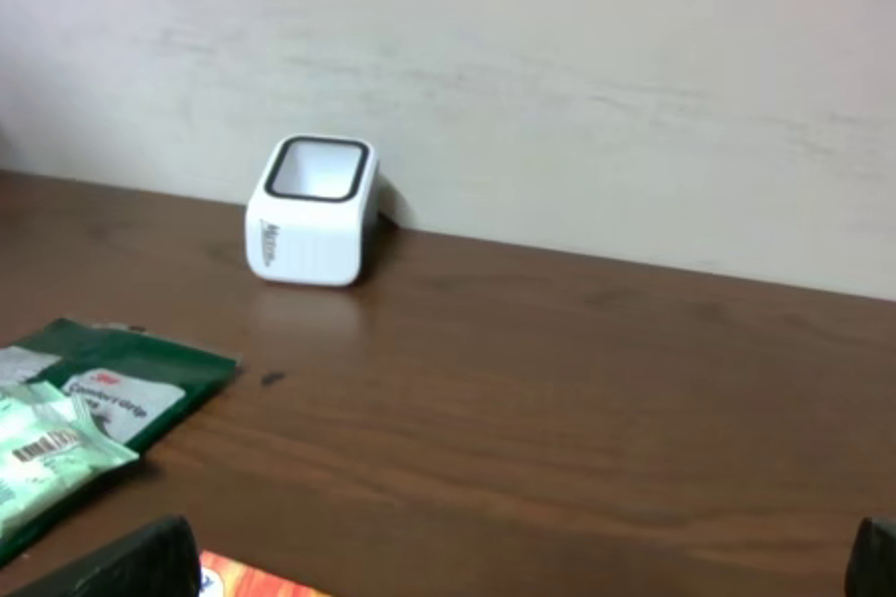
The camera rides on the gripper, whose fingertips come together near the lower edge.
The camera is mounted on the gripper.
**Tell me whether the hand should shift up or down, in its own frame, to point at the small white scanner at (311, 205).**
down

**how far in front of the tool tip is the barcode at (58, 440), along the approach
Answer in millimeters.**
174 millimeters

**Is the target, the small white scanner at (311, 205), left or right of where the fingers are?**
left

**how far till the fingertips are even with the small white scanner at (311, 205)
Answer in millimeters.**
407 millimeters

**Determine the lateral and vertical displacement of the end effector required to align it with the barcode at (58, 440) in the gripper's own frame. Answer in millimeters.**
left: 210 millimeters; down: 93 millimeters

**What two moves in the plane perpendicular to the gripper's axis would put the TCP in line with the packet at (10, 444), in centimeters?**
left: 22.5 centimeters; down: 8.9 centimeters

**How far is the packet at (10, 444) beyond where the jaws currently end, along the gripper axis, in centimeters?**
16.5 centimeters

